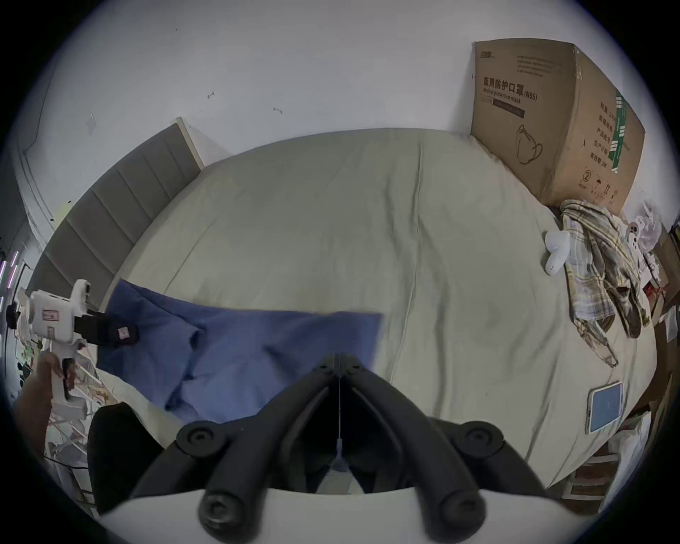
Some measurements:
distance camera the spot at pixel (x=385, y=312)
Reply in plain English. Looks like 24.7 cm.
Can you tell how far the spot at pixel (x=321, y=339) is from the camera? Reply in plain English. Somewhere near 23.8 cm.
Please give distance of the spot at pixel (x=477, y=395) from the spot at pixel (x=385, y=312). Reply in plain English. Around 15.6 cm.
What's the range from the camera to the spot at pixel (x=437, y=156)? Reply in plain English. 50.8 cm from the camera.
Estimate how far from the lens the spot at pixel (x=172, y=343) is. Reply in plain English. Approximately 24.3 cm.
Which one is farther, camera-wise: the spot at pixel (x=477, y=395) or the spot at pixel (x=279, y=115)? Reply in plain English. The spot at pixel (x=279, y=115) is further.
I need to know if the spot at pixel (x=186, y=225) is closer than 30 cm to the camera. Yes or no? no
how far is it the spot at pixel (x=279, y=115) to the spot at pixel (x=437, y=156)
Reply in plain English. Around 75.0 cm, point to point.
